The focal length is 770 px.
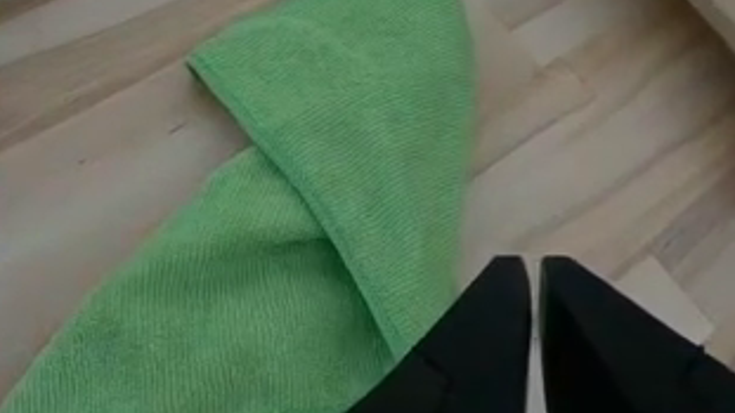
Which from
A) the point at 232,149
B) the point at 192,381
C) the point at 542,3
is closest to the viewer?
the point at 192,381

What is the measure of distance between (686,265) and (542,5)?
0.14 metres

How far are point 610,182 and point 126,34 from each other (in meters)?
0.22

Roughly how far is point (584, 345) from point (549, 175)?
0.880 ft

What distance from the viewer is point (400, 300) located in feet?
0.88

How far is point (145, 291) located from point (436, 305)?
10.0 cm

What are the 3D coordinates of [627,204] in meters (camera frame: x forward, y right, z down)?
(0.336, 0.118, -0.001)

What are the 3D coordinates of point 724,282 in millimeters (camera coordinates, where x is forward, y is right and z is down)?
(328, 160, 34)

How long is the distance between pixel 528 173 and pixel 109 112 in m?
0.18

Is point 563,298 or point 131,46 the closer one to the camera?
point 563,298

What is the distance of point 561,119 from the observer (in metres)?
0.35

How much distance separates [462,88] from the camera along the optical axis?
12.49 inches

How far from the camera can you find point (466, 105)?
0.32m

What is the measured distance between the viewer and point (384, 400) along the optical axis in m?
0.07

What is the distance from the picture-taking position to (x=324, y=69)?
31.0cm

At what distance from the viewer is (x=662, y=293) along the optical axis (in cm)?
32.3

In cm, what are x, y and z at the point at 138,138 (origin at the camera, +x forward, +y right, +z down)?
(32.4, -9.2, -2.8)

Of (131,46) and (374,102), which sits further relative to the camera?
(131,46)

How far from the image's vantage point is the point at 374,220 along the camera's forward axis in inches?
10.95

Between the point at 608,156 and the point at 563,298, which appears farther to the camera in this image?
the point at 608,156

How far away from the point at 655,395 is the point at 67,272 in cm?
27.4

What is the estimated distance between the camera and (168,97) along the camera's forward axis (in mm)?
331

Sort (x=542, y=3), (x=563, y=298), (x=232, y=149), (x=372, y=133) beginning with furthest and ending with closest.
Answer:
1. (x=542, y=3)
2. (x=232, y=149)
3. (x=372, y=133)
4. (x=563, y=298)
